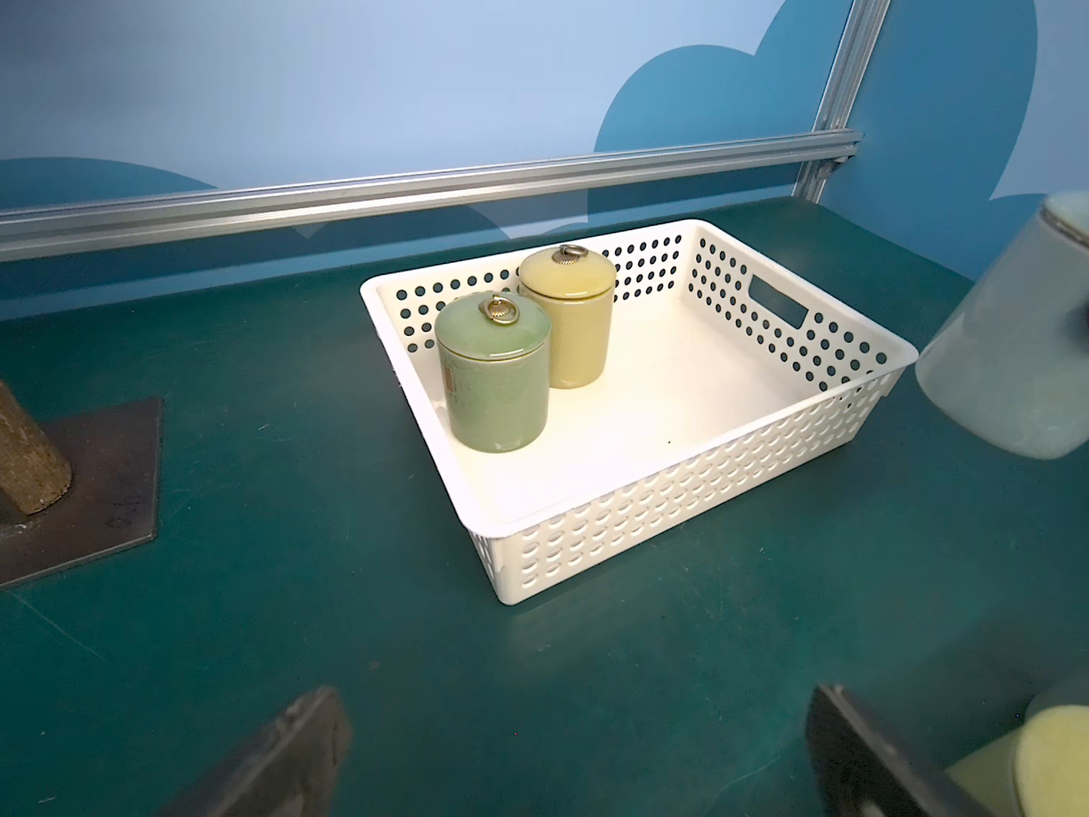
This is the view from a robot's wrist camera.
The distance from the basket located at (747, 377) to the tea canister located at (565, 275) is 182 millimeters.
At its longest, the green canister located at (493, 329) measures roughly 103 millimeters.
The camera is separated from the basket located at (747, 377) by 421 millimeters.
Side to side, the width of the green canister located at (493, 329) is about 70 millimeters.
